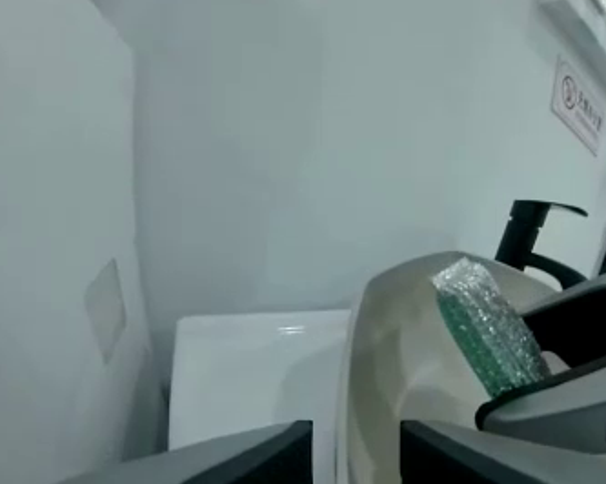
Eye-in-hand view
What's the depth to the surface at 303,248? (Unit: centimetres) About 29.8 centimetres
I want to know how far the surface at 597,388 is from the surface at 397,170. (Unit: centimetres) About 28.7 centimetres
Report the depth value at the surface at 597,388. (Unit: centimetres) About 5.1 centimetres
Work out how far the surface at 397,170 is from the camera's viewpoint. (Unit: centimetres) About 30.6 centimetres
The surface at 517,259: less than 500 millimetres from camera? Yes
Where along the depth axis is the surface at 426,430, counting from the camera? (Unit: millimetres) About 69 millimetres
